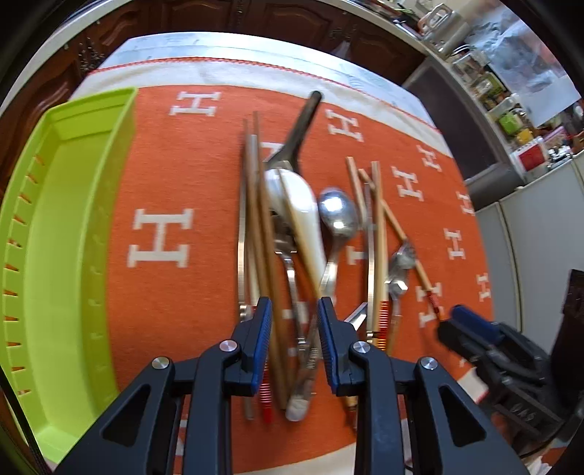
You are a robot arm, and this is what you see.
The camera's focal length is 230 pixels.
### How much distance separates the camera from the surface at [339, 137] in cm? A rough figure will do.
Roughly 23 cm.

### What's the distance to the surface at [265, 236] from the camera position in cm? A rough figure will do.
Roughly 16 cm.

### Out of the utensils at [292, 234] and the orange cloth at [161, 292], which is closer in?
The orange cloth.

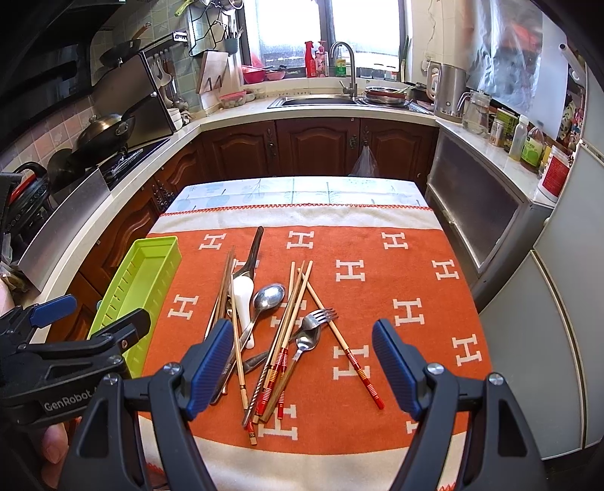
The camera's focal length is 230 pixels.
### How much distance separates the camera from the surface at [446, 300] in cm? A rough figure will do.
Roughly 31 cm.

### What's the distance to the fork at [317, 317] from the camera position in cm? A rough figure will do.
Roughly 29 cm.

### Out of the grey appliance at [483, 212] and the chopsticks at [287, 340], which is closer in?
The chopsticks.

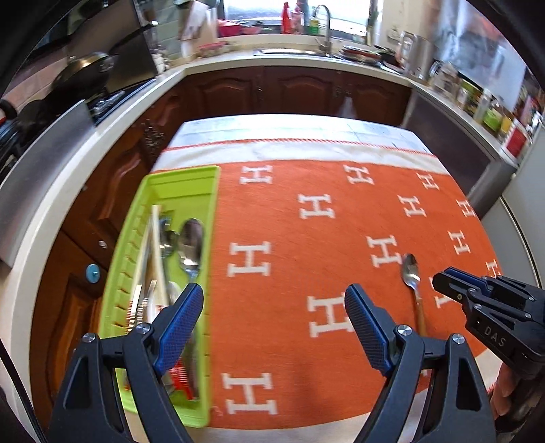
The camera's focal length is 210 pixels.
### How much distance separates the camera from the surface at [372, 297] in cm? A rough figure will do.
Roughly 21 cm.

### What's the distance to the orange cloth at [307, 273] from the camera position in cm? A rough figure will do.
Roughly 23 cm.

### Out of the green tray at [164, 184] and the surface at [361, 371], which is closer in?
The surface at [361, 371].

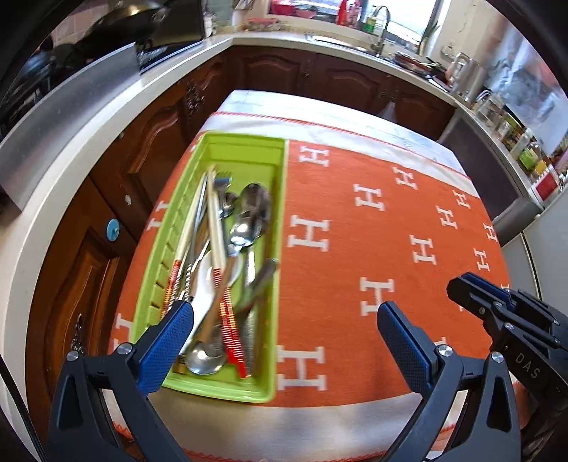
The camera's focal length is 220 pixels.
### How much distance separates the camera from the white spoon at [204, 295] in cm? A rough figure will do.
Roughly 19 cm.

### What's the distance to the green utensil tray at [245, 149] from the camera position in cm? A rough figure will do.
Roughly 29 cm.

### Out of the surface at [228, 340] and the surface at [418, 301], which is closer in?
The surface at [228, 340].

